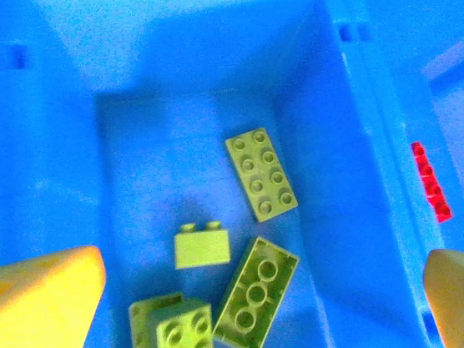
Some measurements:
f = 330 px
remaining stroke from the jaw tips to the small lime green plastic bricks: 5.1 inches
